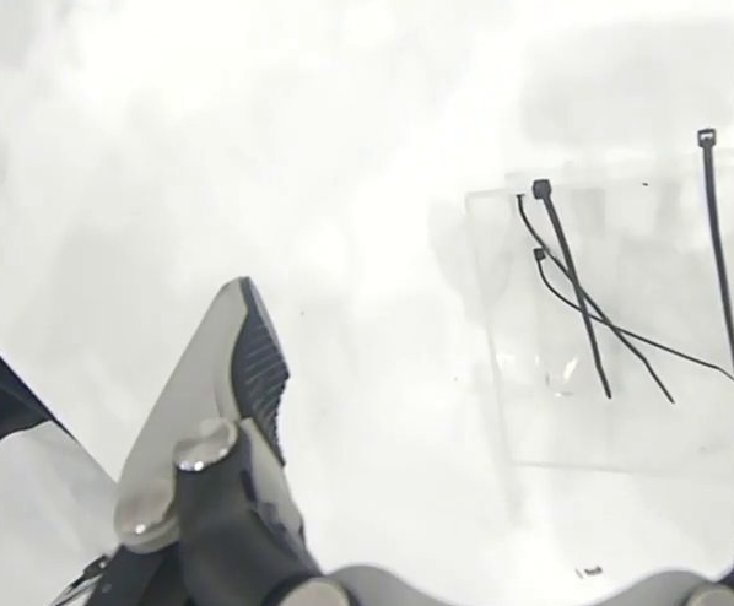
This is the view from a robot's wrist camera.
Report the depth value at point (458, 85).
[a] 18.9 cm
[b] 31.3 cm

[a]

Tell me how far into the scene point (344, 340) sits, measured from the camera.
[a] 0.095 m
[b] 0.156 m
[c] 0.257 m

[c]

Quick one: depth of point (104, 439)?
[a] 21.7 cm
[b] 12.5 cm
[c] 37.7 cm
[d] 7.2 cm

[c]

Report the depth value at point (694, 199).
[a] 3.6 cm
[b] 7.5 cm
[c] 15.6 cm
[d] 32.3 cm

[c]

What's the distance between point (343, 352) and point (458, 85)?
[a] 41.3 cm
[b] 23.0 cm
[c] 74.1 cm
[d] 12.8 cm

[d]

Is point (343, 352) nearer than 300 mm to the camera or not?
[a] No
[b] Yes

[b]

